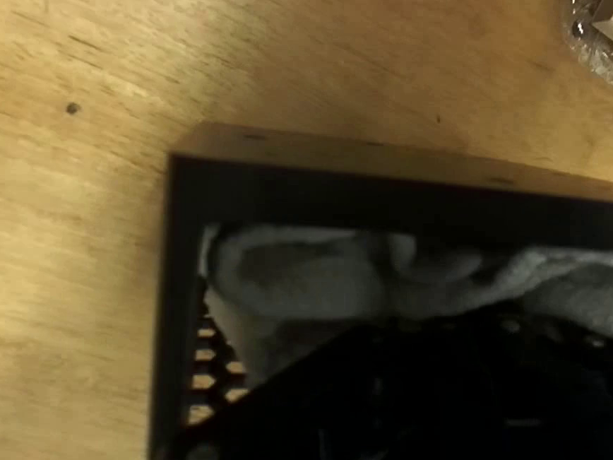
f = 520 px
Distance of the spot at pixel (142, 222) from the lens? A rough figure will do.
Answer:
22 cm
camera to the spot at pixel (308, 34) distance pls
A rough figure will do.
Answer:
21 cm
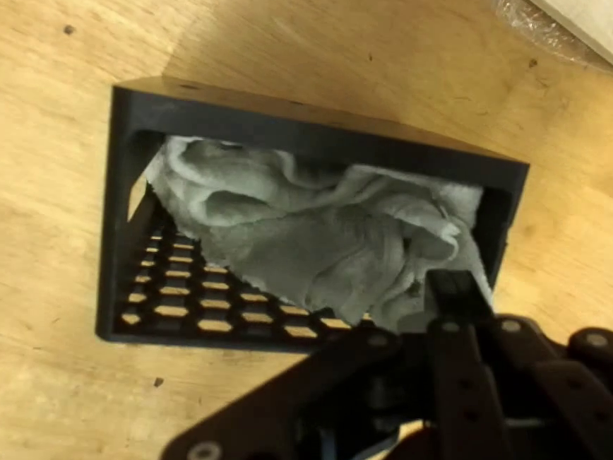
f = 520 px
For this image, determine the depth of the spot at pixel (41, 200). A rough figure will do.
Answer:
28 cm
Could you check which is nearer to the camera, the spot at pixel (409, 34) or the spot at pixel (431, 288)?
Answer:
The spot at pixel (431, 288)
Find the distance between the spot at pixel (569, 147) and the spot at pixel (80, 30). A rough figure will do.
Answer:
29 cm
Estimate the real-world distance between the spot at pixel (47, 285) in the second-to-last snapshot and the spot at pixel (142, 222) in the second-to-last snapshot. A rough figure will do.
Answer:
4 cm
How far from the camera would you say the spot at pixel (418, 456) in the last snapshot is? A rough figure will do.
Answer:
9 cm
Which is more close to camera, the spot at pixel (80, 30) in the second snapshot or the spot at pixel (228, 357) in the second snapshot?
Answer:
The spot at pixel (80, 30) in the second snapshot
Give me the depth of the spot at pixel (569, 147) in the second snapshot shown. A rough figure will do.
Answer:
32 cm
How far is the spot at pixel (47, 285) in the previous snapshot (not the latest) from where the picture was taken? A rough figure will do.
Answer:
21 cm
